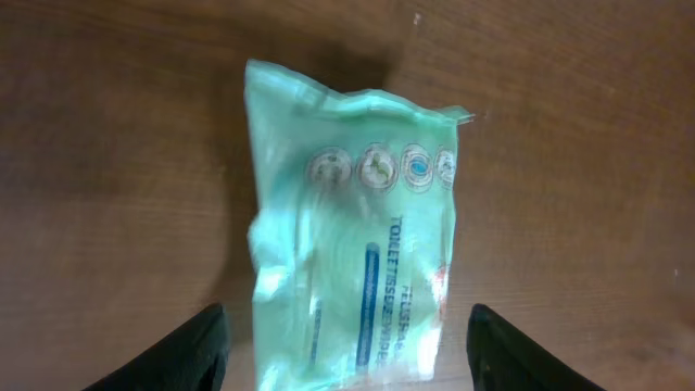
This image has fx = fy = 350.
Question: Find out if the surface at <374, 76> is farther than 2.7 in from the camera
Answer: Yes.

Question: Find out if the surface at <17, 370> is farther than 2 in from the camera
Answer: Yes.

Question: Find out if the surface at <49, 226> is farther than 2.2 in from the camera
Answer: Yes.

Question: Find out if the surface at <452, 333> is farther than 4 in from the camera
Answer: Yes.

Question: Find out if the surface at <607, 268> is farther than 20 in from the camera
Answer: No.

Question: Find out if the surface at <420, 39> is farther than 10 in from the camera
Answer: No.

